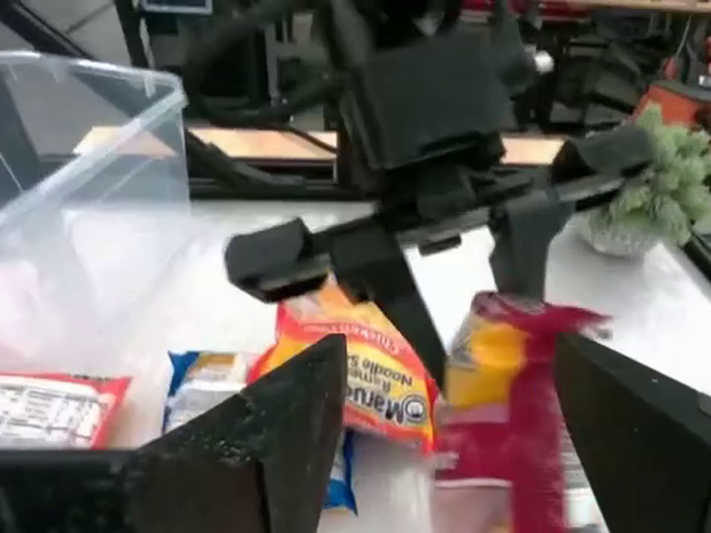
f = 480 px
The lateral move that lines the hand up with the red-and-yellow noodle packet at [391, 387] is 0.017 m left.
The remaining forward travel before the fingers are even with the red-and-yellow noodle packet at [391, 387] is 0.173 m.
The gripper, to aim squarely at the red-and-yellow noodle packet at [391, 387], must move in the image down.
